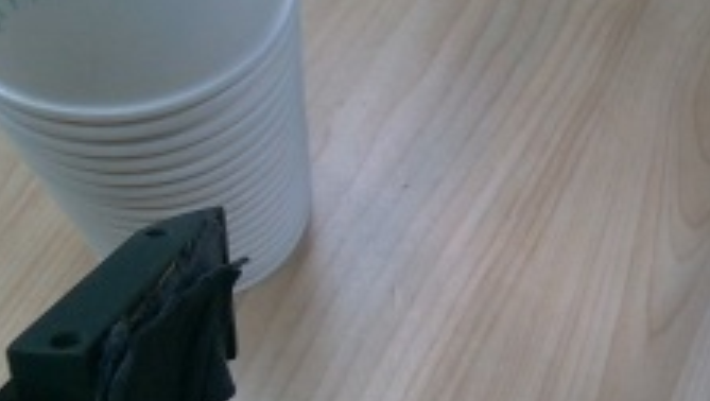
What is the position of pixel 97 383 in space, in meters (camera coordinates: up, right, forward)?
(-0.018, -0.024, 0.068)

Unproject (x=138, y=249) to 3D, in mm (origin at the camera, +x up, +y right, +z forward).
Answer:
(-6, -26, 87)

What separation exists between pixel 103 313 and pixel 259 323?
0.143 meters

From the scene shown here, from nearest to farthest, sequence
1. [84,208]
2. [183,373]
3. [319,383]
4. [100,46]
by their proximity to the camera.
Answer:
[183,373], [100,46], [84,208], [319,383]

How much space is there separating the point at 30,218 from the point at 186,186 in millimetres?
95

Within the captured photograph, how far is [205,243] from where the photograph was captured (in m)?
0.093

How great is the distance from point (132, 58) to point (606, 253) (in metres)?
0.164

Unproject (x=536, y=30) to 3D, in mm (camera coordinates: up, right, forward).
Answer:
(68, 73, 275)

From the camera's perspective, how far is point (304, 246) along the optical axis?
0.744 feet

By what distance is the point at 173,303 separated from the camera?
0.081 meters

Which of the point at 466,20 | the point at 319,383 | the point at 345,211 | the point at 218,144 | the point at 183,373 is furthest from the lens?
the point at 466,20

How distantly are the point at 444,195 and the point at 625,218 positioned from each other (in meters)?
0.064

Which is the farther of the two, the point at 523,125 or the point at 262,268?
the point at 523,125

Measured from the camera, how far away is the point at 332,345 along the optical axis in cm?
21.0

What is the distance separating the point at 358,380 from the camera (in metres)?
0.205

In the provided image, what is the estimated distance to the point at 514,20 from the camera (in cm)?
27.7

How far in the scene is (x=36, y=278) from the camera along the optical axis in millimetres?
220

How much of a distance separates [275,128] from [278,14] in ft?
0.103

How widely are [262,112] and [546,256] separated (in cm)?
11.4

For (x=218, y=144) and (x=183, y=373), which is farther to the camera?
(x=218, y=144)

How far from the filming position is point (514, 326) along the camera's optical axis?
0.213 metres

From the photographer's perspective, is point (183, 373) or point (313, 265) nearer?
point (183, 373)

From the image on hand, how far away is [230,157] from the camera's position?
0.530ft
